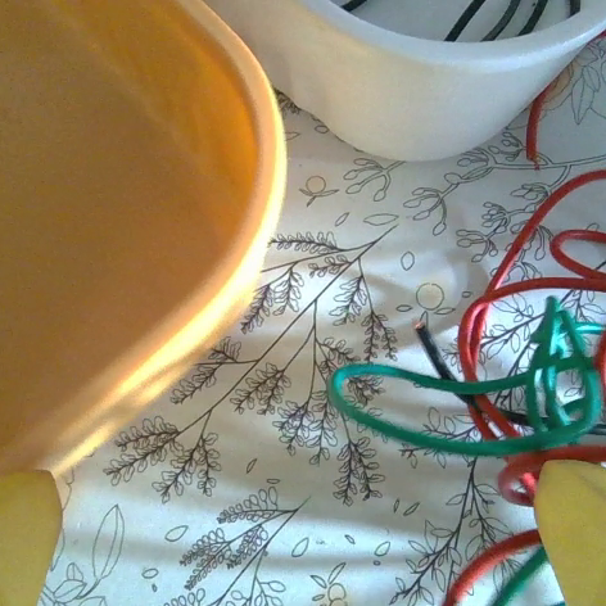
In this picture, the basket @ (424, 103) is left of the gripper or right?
Right
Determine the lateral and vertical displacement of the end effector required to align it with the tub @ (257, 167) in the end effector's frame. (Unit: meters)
0.01 m to the left, 0.05 m up
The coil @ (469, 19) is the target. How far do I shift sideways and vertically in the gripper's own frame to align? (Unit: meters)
0.07 m to the right, 0.09 m up
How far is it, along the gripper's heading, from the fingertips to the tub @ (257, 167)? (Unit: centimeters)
4 cm
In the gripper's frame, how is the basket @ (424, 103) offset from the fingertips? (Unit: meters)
0.03 m to the right, 0.06 m up, 0.07 m forward
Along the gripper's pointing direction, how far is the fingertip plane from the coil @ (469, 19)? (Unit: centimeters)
15 cm
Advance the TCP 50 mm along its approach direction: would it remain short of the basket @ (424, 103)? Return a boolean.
True
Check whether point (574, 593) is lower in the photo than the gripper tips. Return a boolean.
True
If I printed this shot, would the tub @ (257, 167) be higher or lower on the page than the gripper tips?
Higher
